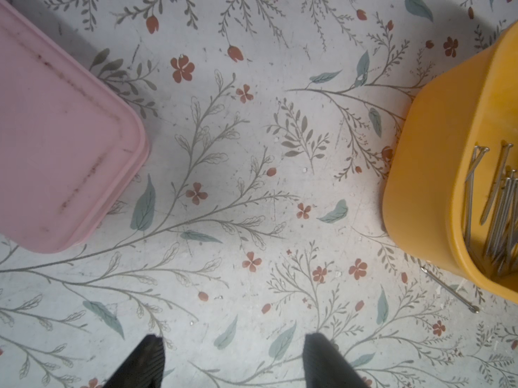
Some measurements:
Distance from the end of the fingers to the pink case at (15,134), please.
13.8 centimetres
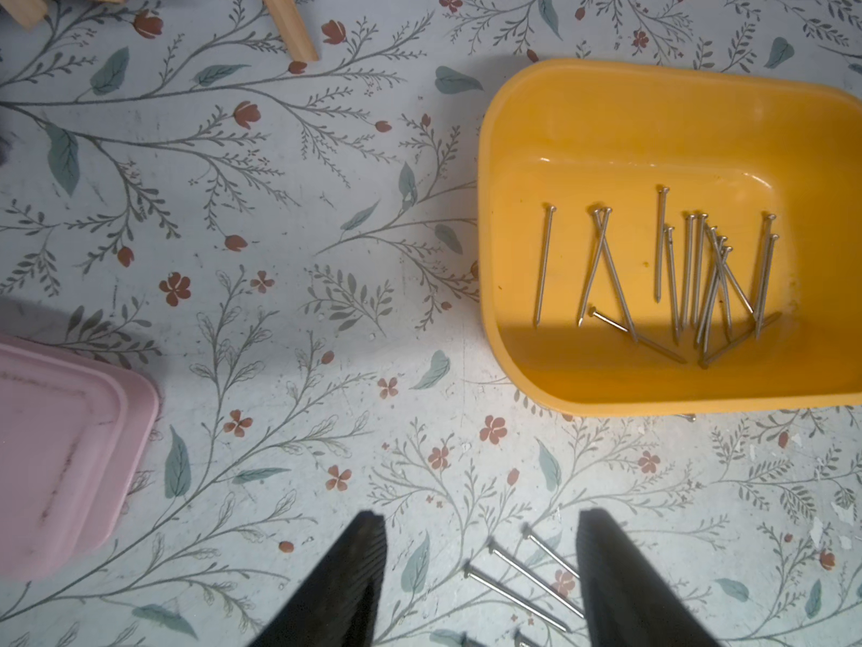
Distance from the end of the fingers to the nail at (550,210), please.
18.8 centimetres
